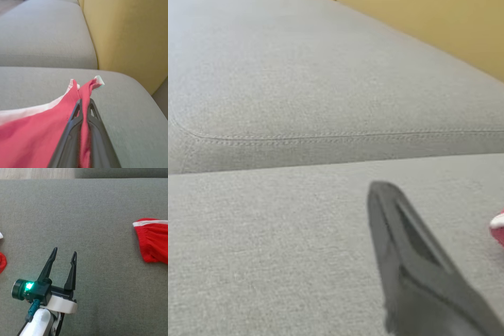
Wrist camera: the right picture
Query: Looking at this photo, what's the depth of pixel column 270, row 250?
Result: about 30.2cm
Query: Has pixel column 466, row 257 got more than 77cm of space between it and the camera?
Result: nope
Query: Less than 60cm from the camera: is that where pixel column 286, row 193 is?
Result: yep
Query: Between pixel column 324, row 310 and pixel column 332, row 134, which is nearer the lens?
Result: pixel column 324, row 310
